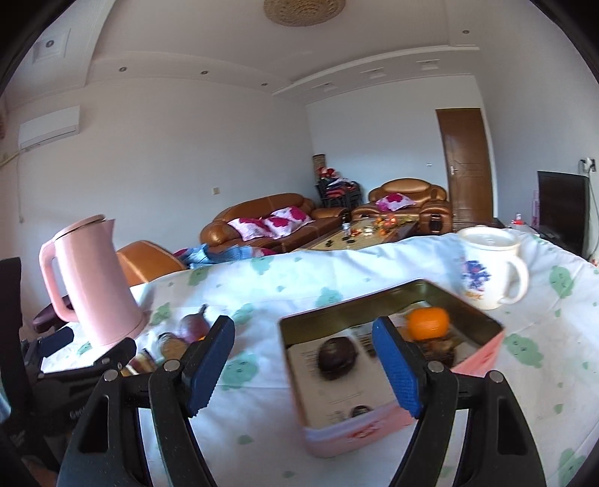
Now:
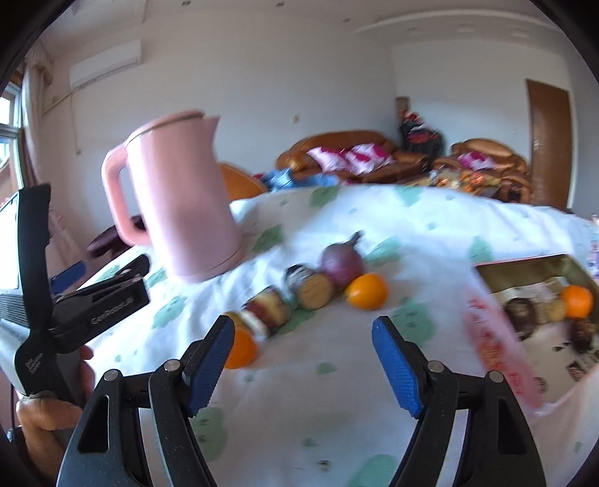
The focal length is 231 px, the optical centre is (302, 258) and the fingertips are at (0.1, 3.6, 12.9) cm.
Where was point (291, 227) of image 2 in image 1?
[176, 304]
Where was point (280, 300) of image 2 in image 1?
[150, 356]
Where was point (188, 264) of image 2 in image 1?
[104, 336]
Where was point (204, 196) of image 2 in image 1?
[108, 285]
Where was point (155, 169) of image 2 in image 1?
[74, 264]
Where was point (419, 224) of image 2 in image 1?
[269, 289]
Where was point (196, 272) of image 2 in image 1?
[109, 342]
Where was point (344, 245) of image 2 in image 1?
[195, 315]
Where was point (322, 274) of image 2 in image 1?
[177, 338]
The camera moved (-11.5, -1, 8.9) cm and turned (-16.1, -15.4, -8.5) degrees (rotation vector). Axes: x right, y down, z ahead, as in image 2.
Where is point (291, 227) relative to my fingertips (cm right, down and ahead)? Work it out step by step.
Match in image 1: (176, 304)
Lens distortion: too large to triangulate
Depth ≈ 35.8 cm
Right of the camera = (x - centre x) × depth / focal length = (291 - 302) × 35.8 / 231 = -1.7 cm
Down from the camera = (y - centre y) × depth / focal length = (227 - 258) × 35.8 / 231 = -4.8 cm
From the fingertips = (right, down, depth) - fingertips = (-1.7, -4.8, 35.8) - (0.1, 3.6, 12.9) = (-1.8, -8.4, 22.9) cm
Would the fingertips close on that exact spot? no
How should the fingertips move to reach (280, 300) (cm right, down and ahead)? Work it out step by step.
Match in image 1: (150, 356)
Lens distortion: too large to triangulate
Depth ≈ 20.3 cm
Right of the camera = (x - centre x) × depth / focal length = (280 - 302) × 20.3 / 231 = -1.9 cm
Down from the camera = (y - centre y) × depth / focal length = (300 - 258) × 20.3 / 231 = 3.7 cm
From the fingertips = (right, down, depth) - fingertips = (-1.9, 3.7, 20.3) - (0.1, 3.6, 12.9) = (-2.0, 0.1, 7.4) cm
Would the fingertips close on that exact spot? no
